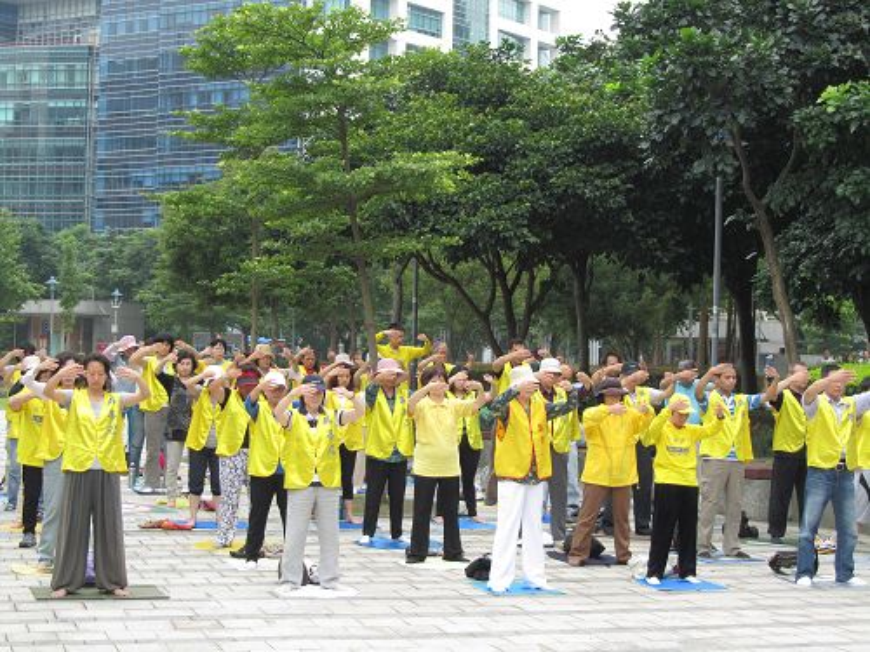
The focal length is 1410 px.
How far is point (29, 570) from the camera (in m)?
11.88
